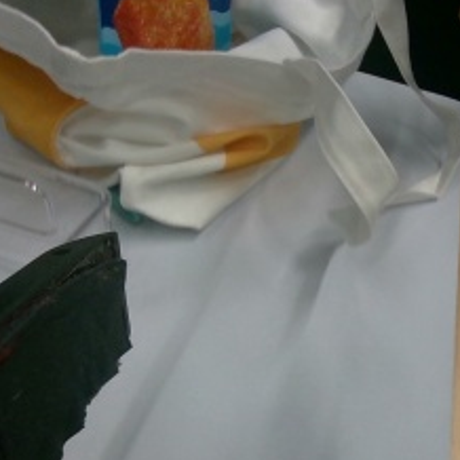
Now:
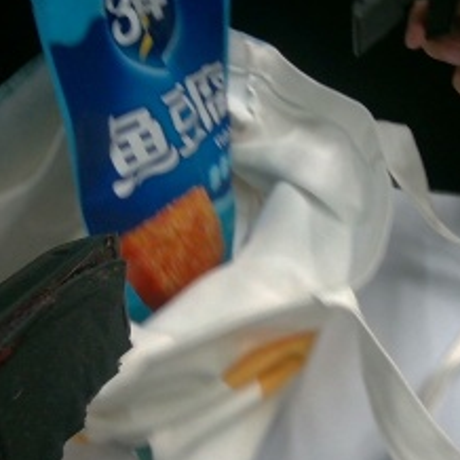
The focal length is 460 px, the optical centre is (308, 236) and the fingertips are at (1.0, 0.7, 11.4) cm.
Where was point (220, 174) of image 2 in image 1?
out of view
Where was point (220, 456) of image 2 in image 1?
[180, 208]
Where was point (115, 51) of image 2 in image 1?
out of view
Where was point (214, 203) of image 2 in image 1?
[211, 12]
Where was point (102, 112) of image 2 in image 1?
out of view
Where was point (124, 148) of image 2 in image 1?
out of view
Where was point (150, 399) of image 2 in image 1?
[125, 139]
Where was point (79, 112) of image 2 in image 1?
out of view
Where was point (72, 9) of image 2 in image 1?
out of view
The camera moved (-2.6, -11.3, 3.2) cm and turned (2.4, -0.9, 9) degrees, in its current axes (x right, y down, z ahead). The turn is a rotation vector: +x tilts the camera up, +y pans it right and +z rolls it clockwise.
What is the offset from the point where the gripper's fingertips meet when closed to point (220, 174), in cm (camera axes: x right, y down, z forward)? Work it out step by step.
Match in image 1: out of view, so can't triangulate
Depth ≈ 30.2 cm
Right of the camera = (x - centre x) × depth / focal length = (220 - 308) × 30.2 / 460 = -5.8 cm
Down from the camera = (y - centre y) × depth / focal length = (174 - 236) × 30.2 / 460 = -4.1 cm
From the fingertips = (right, down, depth) - fingertips = (-5.8, -4.1, 30.2) - (1.0, 0.7, 11.4) = (-6.8, -4.8, 18.8) cm
If I closed now, would that point be between the fingertips? no
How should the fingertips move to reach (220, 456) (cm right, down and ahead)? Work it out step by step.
Match in image 1: (180, 208)
Lens distortion: small
With the camera's turn undone = (180, 208) rotated by (-2.4, 0.9, -9) degrees = (187, 247)
Parallax in y = 247 - 456 = -209 px
Pixels from centre = 247 - 236 = 11 px
Depth = (focal length × move down - pixels from centre × move ahead) / parallax = (460 × (-11.3) - 11 × 3.2) / (-209) = (-5198 - 35.2) / (-209) = -5233.2 / (-209) = 25.0 cm
Right of the camera = (x - centre x) × depth / focal length = (220 - 308) × 25.0 / 460 = -4.8 cm
Down from the camera = (y - centre y) × depth / focal length = (456 - 236) × 25.0 / 460 = 12.0 cm
From the fingertips = (right, down, depth) - fingertips = (-4.8, 12.0, 25.0) - (1.0, 0.7, 11.4) = (-5.8, 11.3, 13.6) cm
If I closed now, would that point be between the fingertips? no
